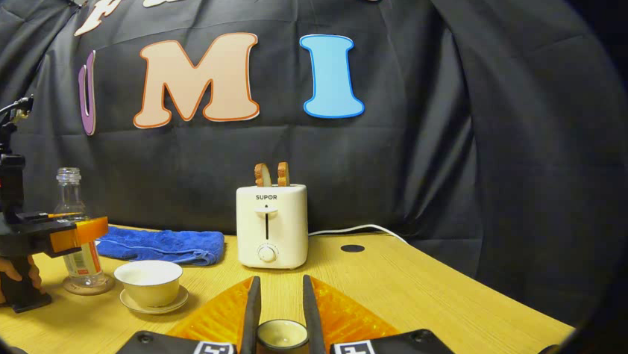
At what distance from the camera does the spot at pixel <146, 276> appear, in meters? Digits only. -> 0.222
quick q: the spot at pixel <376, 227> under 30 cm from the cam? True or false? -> False.
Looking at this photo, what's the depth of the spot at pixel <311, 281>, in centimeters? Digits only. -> 13.4
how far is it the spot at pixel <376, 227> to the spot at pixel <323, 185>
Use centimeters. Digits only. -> 21.2
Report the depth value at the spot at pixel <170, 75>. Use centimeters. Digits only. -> 54.3
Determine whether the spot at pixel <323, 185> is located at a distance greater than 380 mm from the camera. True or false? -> True.
